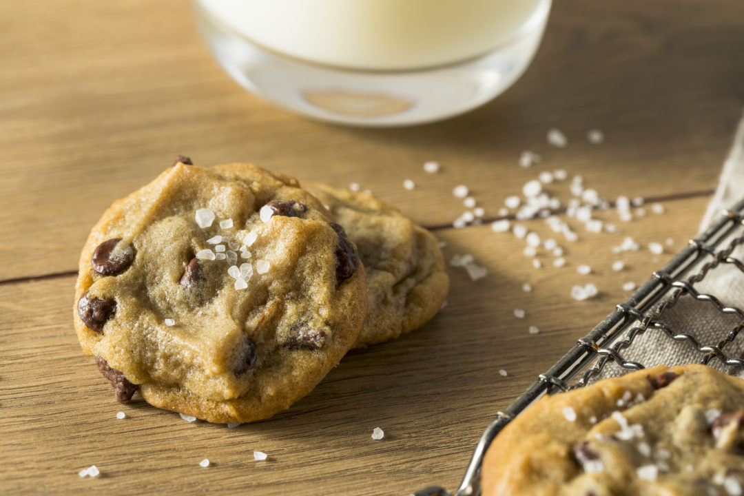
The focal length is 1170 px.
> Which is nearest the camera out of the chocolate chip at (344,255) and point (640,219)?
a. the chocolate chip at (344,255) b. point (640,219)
a. the chocolate chip at (344,255)
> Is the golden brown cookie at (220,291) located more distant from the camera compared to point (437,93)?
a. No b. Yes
a. No
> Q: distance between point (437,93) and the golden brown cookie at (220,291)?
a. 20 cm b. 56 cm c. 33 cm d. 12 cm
d. 12 cm
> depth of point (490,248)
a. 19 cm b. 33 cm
b. 33 cm
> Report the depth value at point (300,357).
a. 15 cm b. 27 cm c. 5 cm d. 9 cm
b. 27 cm
